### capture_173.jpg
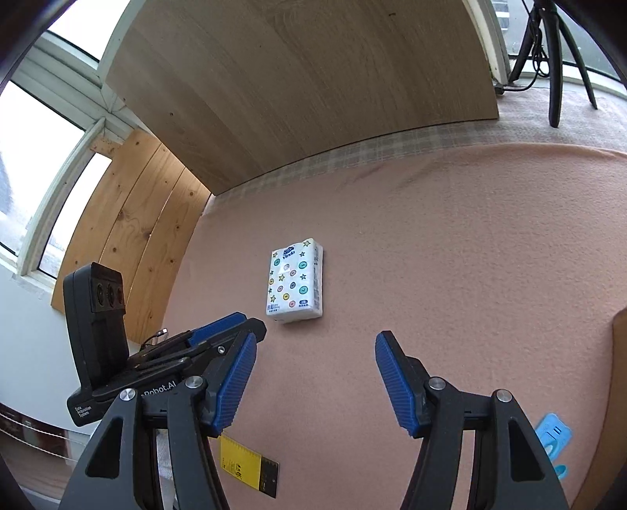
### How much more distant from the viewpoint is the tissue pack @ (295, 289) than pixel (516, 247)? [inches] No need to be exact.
about 3 inches

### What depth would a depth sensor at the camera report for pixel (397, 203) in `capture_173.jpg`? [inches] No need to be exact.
about 9 inches

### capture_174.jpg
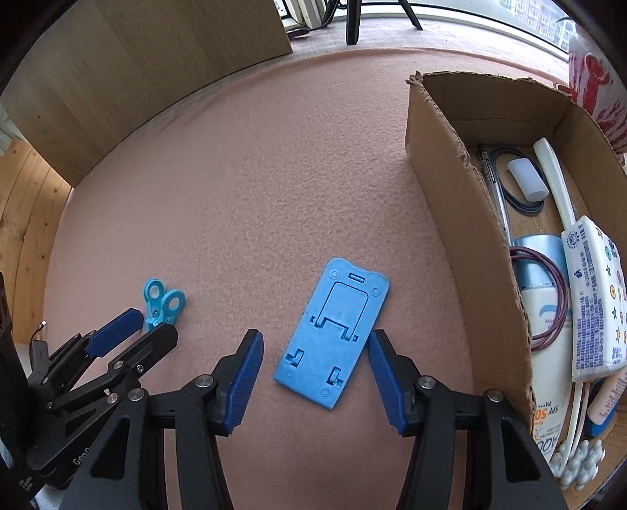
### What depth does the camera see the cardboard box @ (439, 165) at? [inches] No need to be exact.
about 4 inches

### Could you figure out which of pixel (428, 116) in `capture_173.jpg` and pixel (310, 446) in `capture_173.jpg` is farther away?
pixel (428, 116) in `capture_173.jpg`

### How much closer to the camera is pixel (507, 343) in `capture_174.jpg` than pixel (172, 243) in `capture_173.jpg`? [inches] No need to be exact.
15 inches

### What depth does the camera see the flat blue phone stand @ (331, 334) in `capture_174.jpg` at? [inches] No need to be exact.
about 5 inches

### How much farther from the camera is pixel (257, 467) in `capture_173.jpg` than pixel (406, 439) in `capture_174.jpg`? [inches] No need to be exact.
3 inches

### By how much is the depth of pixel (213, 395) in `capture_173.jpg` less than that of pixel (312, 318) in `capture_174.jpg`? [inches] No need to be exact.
2 inches

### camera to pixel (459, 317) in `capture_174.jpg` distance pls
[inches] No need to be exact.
about 4 inches

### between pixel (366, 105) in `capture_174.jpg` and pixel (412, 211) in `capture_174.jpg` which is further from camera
pixel (366, 105) in `capture_174.jpg`

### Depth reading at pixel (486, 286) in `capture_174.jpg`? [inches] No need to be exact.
about 3 inches

